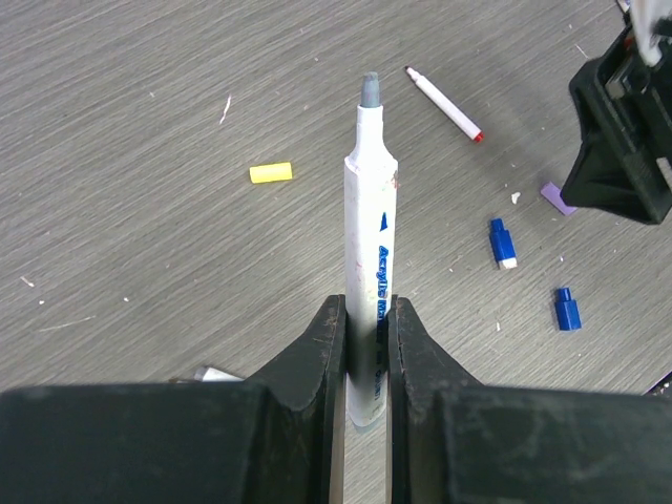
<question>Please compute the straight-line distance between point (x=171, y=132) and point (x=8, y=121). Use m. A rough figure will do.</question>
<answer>Looks like 0.11 m.</answer>
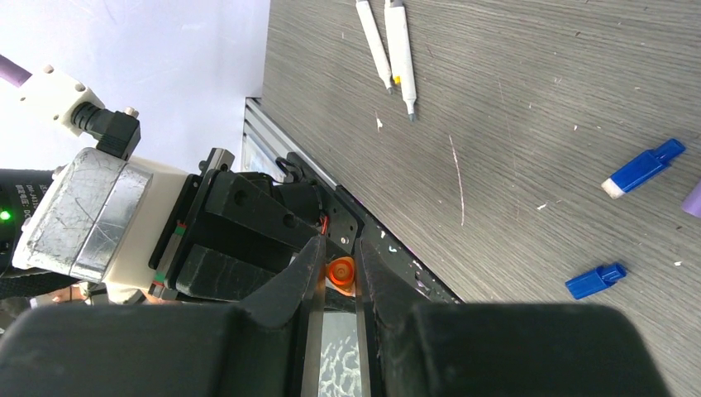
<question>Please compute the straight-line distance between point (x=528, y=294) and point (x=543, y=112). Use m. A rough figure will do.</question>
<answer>Looks like 0.13 m.</answer>
